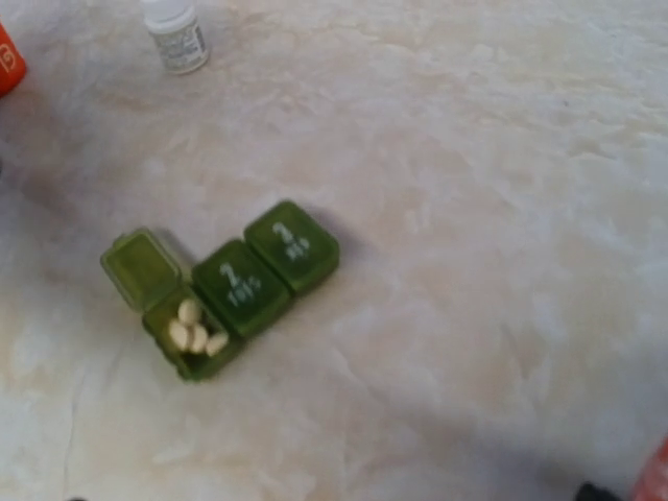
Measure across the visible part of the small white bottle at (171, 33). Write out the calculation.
True span: about 3.1 cm
Endpoints: (153, 39), (200, 26)
Apparent span = sqrt((200 - 153)^2 + (39 - 26)^2) = 49 px
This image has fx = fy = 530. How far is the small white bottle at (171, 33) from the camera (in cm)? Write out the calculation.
Depth = focal length * true span / apparent span = 530 * 3.1 / 49 = 33.5 cm
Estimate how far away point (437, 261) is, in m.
0.249
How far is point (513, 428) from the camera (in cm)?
20.4
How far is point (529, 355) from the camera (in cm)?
21.9
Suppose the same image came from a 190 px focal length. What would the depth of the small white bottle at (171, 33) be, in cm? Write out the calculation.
Depth = focal length * true span / apparent span = 190 * 3.1 / 49 = 12.0 cm
